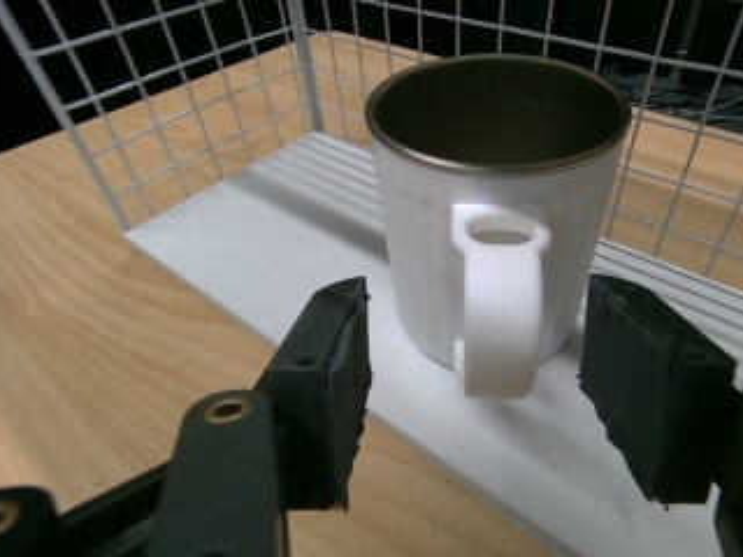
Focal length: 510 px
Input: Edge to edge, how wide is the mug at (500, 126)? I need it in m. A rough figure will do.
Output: 0.08 meters
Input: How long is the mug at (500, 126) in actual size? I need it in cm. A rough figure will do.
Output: 13 centimeters
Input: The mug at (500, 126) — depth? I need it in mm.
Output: 219 millimeters
